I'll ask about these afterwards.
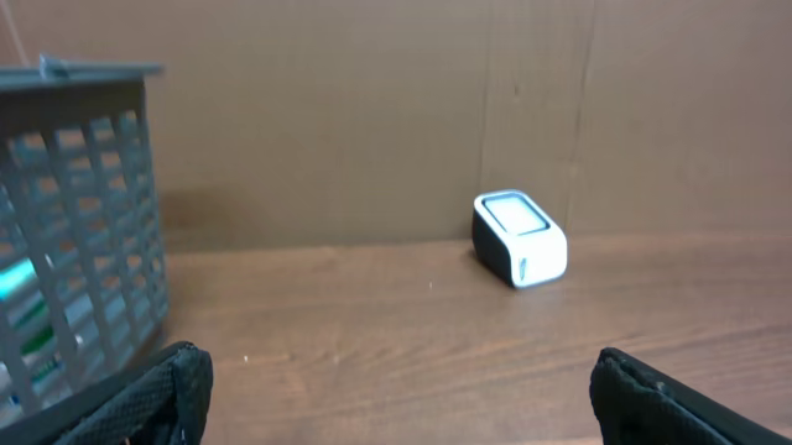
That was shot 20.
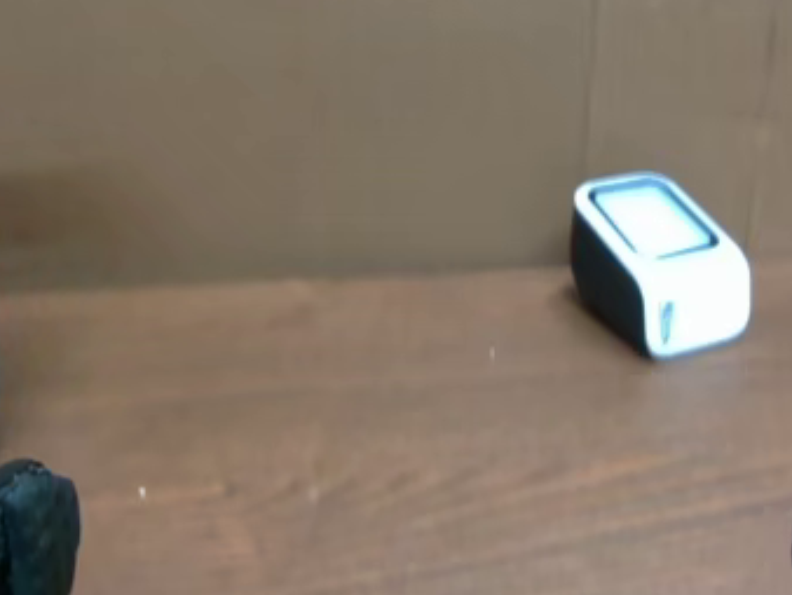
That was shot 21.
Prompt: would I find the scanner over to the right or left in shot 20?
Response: right

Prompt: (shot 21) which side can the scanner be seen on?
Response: right

